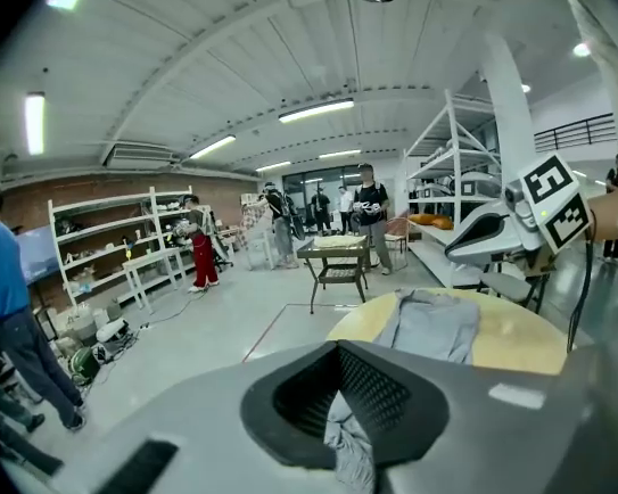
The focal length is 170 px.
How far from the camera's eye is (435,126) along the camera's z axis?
53.15 inches

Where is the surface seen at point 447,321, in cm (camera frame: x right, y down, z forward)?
(31.3, 17.2, 29.2)

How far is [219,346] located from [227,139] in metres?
3.331

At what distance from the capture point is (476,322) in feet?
0.854

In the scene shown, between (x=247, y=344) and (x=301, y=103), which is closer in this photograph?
(x=247, y=344)

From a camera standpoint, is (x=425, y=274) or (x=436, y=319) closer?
(x=436, y=319)

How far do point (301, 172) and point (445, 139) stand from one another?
4582 millimetres

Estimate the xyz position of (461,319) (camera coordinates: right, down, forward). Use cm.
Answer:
(35.3, 17.0, 28.5)

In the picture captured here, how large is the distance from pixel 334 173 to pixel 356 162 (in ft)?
2.701

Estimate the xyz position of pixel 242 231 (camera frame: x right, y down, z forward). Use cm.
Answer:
(-123.1, -28.9, 312.9)

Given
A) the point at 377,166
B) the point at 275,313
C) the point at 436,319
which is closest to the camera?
the point at 436,319

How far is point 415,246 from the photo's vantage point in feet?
9.107

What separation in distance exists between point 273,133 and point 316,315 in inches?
155.13

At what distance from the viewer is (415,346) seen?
0.252m

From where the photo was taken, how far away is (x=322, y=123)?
129.46 inches

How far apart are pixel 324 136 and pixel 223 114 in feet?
7.980

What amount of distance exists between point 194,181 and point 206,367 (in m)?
4.788

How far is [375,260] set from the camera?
2867 millimetres

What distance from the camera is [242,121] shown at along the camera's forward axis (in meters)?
2.859

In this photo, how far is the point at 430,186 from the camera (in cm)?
204.1

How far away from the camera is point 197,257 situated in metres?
2.617

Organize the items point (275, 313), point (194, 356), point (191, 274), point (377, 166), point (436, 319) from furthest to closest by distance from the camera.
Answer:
1. point (377, 166)
2. point (191, 274)
3. point (275, 313)
4. point (194, 356)
5. point (436, 319)

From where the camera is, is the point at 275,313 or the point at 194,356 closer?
the point at 194,356
